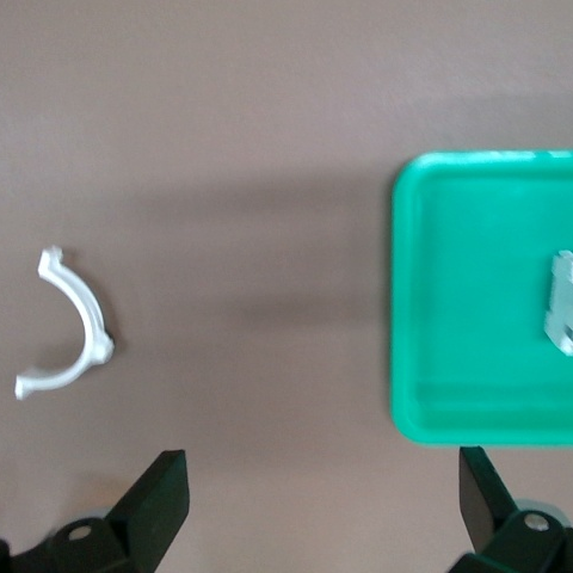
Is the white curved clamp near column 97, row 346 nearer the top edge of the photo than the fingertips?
Yes.

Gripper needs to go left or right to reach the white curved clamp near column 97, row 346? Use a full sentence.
For alignment with the white curved clamp near column 97, row 346, the direction of travel is left.

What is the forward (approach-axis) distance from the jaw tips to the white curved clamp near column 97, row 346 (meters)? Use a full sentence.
Looking down the gripper's axis, the fingertips are behind the white curved clamp near column 97, row 346 by 0.263 m.

